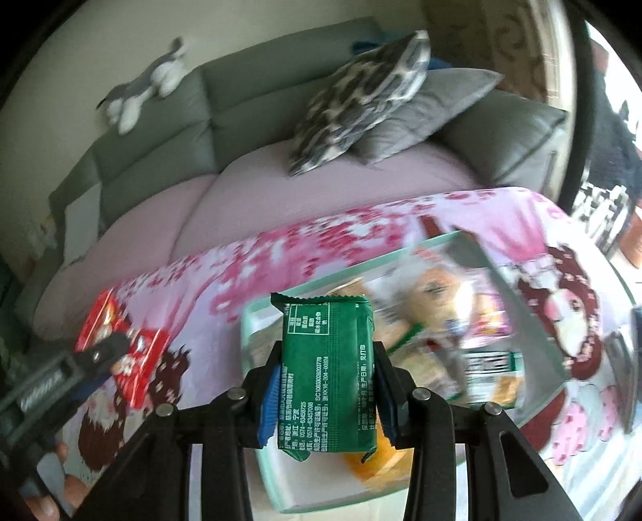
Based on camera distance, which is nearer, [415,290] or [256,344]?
[415,290]

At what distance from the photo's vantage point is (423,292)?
0.628 ft

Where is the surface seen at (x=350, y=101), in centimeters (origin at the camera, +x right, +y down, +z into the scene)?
(4.8, -35.6, 38.6)

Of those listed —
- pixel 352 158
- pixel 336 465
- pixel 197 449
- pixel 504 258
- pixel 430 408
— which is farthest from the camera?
pixel 352 158

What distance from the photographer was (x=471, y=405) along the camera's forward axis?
6.26 inches

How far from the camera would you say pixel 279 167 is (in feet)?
1.850

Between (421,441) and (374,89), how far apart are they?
1.657 ft

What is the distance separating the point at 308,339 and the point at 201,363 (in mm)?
250

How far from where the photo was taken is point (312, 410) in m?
0.088

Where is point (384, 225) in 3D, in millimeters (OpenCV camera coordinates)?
(90, -88, 360)

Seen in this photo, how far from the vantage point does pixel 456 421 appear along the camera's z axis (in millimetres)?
65

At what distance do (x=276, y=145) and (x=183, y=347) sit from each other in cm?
72.6

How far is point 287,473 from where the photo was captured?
0.591 ft

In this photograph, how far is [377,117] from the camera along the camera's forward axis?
1.335 feet

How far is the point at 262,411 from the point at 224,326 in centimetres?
26.7

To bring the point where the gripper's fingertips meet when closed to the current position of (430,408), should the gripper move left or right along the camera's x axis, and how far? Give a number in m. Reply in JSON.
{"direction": "right", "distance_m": 0.032}

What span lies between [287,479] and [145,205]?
42.65 inches

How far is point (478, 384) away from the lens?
0.171 m

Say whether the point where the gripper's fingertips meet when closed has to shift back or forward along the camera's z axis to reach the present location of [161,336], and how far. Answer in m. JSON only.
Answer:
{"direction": "forward", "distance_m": 0.025}

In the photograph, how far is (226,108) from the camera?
76.2cm

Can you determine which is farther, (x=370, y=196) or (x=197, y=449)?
(x=370, y=196)

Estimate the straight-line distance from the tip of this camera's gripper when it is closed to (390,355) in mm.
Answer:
96

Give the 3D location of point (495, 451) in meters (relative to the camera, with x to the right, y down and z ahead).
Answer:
(0.048, 0.048, 0.045)

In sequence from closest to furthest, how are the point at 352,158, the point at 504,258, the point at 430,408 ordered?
1. the point at 430,408
2. the point at 504,258
3. the point at 352,158

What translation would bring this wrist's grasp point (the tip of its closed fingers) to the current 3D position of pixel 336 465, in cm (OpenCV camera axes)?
(0.8, 12.9, 5.0)

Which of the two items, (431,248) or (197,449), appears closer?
(197,449)
